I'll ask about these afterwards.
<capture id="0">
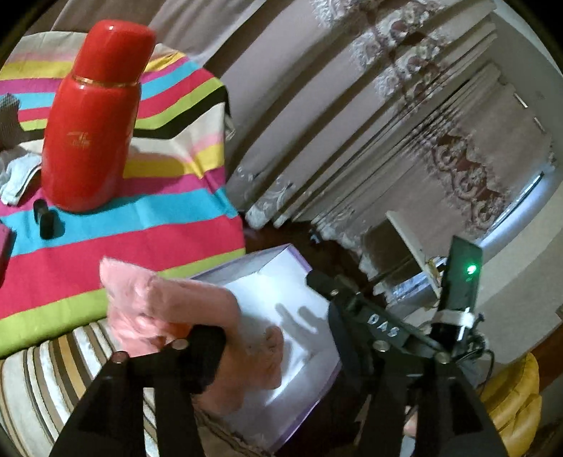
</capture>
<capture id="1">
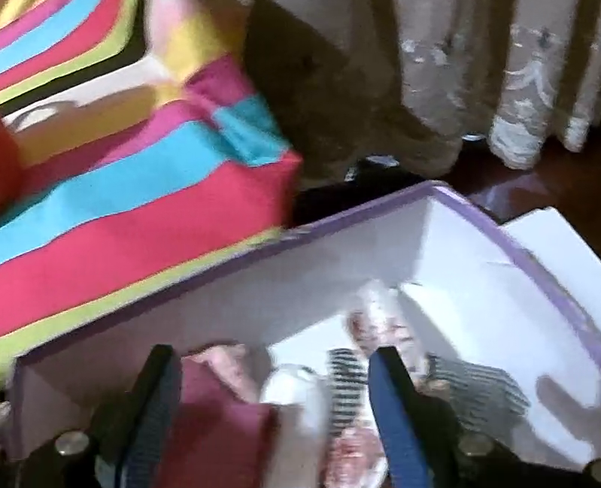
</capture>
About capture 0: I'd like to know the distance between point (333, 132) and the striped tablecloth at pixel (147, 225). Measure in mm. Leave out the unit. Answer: 890
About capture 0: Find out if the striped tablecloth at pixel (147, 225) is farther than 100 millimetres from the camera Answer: yep
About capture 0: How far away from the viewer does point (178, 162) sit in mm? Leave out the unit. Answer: 391
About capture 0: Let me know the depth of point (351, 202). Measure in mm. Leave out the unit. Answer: 1708
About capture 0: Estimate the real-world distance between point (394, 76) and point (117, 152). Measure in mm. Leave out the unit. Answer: 1040
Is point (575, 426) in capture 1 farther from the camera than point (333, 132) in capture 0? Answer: nope
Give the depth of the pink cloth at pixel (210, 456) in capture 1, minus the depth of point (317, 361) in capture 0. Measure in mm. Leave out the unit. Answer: -157
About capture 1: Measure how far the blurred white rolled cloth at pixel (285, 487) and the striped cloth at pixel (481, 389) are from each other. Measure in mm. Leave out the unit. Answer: 140
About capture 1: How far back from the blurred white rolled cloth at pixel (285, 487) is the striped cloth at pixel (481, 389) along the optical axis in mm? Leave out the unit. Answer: 52
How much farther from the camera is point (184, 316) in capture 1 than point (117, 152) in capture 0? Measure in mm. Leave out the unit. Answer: 86
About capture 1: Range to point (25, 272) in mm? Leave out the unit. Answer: 289
